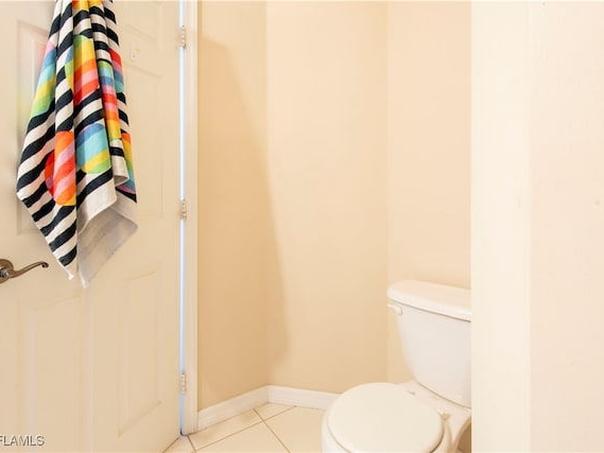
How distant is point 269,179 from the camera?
1604 millimetres

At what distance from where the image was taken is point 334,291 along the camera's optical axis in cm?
156

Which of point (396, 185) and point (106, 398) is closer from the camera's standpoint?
point (106, 398)

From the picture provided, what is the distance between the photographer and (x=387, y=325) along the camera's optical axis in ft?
5.02

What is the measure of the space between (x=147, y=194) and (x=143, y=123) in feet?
0.88

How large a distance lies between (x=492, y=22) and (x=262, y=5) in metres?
1.44

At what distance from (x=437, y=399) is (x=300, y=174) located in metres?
1.11

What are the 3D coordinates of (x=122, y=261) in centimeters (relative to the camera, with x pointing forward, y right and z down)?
(112, -63, 12)

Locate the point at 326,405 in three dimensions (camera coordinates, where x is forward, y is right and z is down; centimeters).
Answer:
(156, 12, 90)

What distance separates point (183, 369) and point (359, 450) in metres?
0.89

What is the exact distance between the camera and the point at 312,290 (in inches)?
62.5

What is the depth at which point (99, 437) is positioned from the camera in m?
1.04

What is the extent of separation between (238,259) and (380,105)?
3.38 ft

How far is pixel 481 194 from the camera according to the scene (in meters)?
0.53

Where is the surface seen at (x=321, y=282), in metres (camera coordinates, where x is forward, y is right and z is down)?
(1.58, 0.10, 0.29)

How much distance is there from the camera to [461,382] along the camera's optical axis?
1.02m

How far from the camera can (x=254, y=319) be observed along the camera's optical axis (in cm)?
160

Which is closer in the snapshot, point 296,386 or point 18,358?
point 18,358

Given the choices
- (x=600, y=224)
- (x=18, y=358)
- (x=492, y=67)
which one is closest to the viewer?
(x=600, y=224)

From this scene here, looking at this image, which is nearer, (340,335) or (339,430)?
(339,430)

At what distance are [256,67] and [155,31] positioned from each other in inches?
18.9

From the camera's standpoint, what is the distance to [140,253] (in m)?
1.19

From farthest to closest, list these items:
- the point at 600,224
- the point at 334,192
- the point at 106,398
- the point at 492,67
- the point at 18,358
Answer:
the point at 334,192 > the point at 106,398 > the point at 18,358 > the point at 492,67 > the point at 600,224
